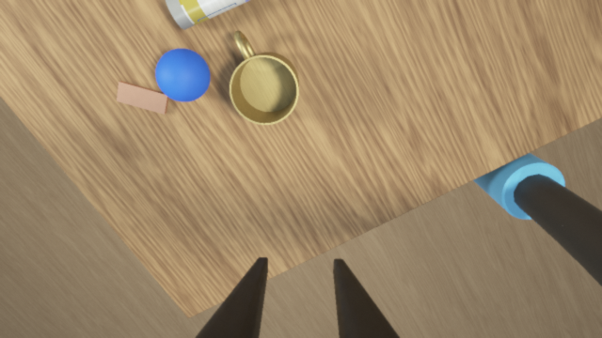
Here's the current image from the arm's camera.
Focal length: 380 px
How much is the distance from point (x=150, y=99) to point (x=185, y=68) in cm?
10.0 centimetres.
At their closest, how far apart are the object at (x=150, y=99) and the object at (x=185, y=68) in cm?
1.7 centimetres.
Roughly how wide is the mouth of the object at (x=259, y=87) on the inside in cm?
7.8 centimetres.
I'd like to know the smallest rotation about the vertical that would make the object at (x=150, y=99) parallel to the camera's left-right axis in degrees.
16 deg.
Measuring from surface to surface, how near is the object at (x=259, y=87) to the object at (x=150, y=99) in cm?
9.8 centimetres.
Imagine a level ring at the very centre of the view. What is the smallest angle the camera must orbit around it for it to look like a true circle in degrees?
20 deg.
